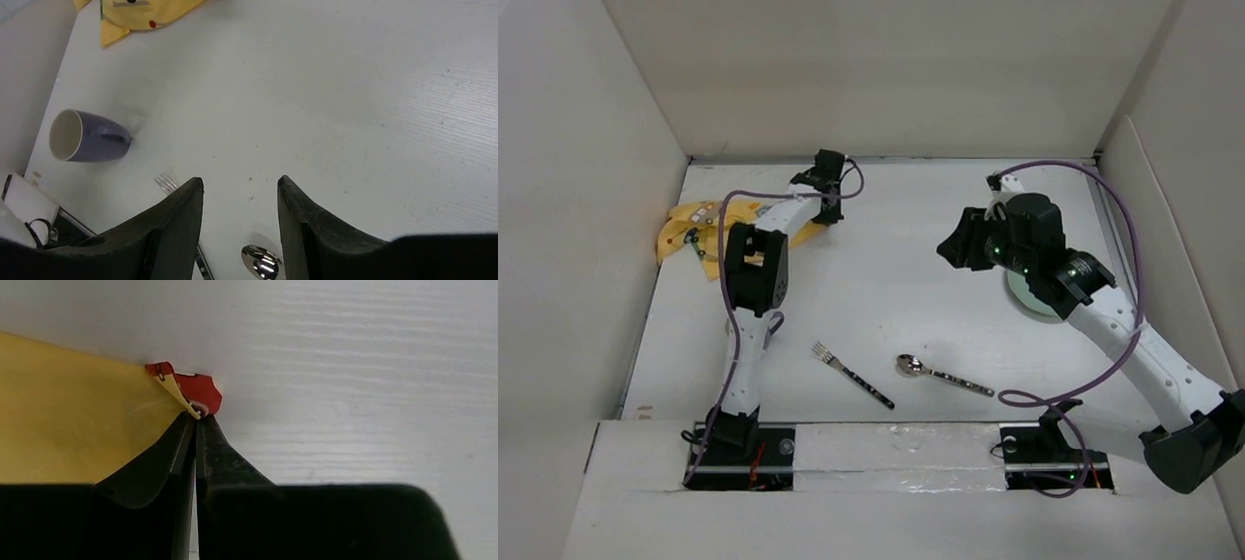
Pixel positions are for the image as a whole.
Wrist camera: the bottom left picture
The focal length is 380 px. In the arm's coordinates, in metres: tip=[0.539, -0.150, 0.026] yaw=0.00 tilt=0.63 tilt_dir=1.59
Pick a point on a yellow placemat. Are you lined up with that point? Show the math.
Yellow placemat: at (14, 422)
Where the gripper would land if lowered straight down: (195, 420)
Gap right in the image: about -0.070 m
Gap up in the image: about 0.002 m
Image right, in the arm's axes = (cos(yaw), sin(yaw)) = (cos(0.00), sin(0.00)) = (1.000, 0.000)
Image up, in the arm's axes = (-sin(yaw), cos(yaw)) = (0.000, 1.000)
Move = gap right * image right + gap up * image up = -0.070 * (1.000, 0.000) + 0.002 * (0.000, 1.000) = (-0.070, 0.002) m
Goal = tip + move = (0.539, -0.150) + (-0.070, 0.002) = (0.469, -0.148) m
Length of the move = sqrt((-0.070)^2 + 0.002^2) = 0.070 m
Lined up (within 0.02 m)? 0.070 >= 0.02, so no
